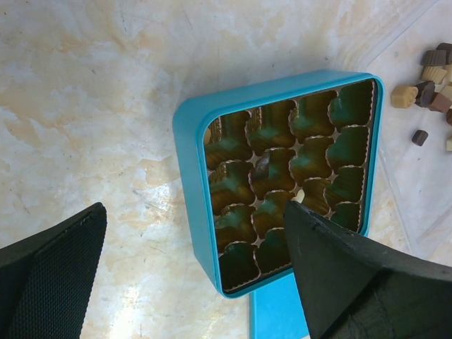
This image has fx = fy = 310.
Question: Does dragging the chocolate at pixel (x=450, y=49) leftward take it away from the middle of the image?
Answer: no

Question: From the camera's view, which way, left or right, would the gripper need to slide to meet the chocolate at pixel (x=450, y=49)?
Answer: right

